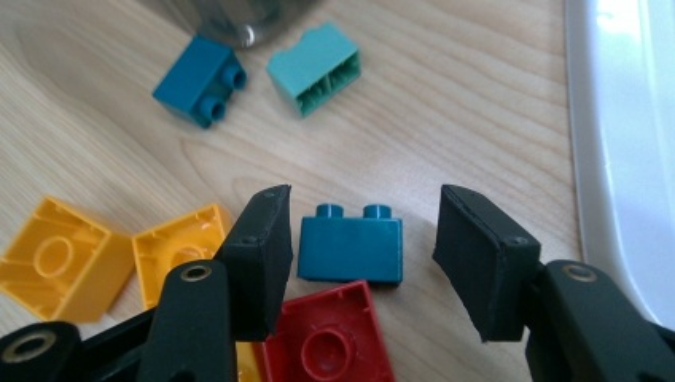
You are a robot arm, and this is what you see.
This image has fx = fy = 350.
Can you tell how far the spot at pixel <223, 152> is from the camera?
That's 13.9 cm.
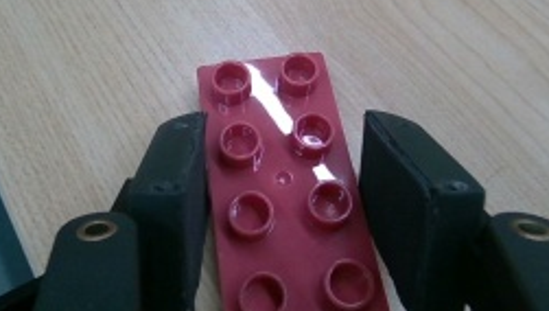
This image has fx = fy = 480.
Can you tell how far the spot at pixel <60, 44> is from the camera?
That's 12.7 cm.
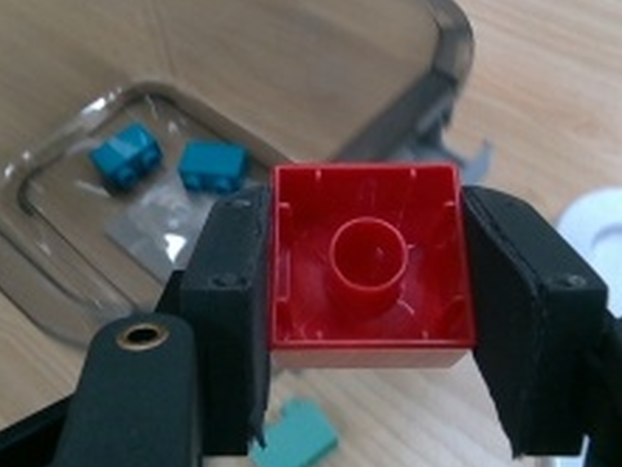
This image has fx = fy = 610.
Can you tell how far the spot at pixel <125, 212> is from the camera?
That's 31.8 cm.
